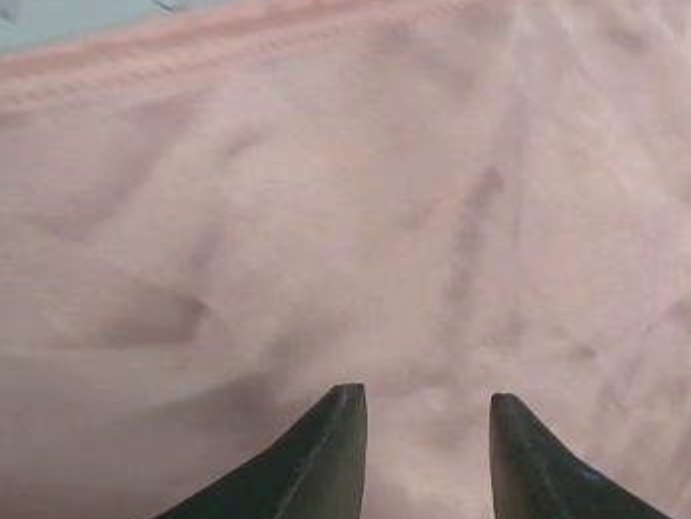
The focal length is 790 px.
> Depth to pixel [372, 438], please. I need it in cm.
18.4
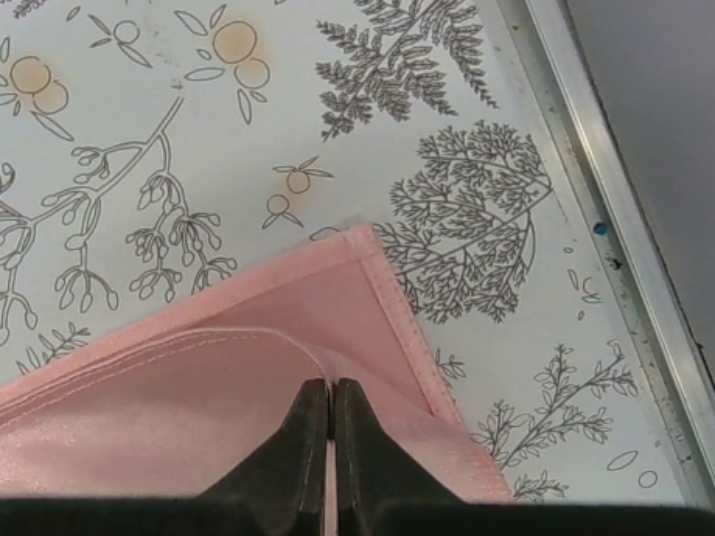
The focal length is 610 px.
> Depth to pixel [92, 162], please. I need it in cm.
17.4
